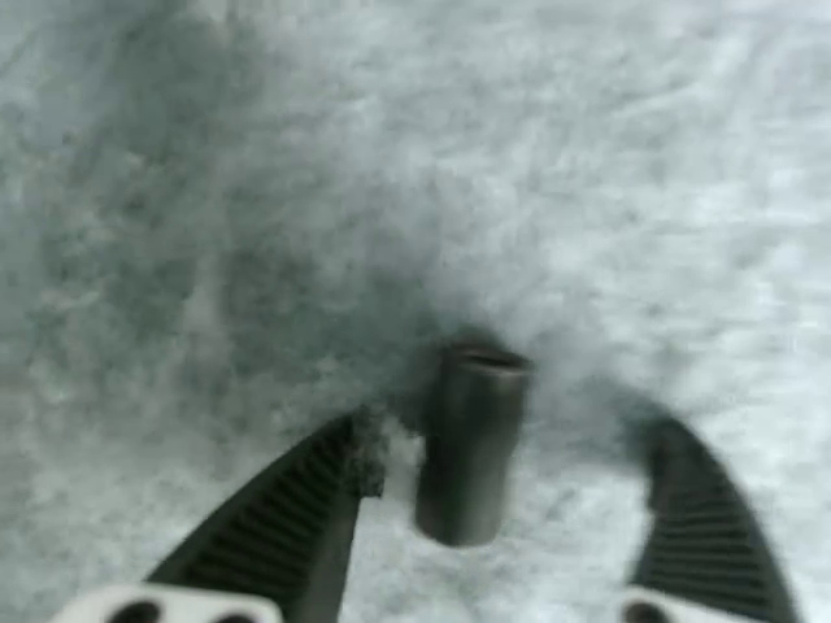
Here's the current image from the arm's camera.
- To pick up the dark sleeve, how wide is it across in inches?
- 0.6 inches.
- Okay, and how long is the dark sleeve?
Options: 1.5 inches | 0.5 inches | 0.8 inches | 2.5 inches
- 1.5 inches
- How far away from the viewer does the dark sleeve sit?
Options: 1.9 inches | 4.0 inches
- 4.0 inches
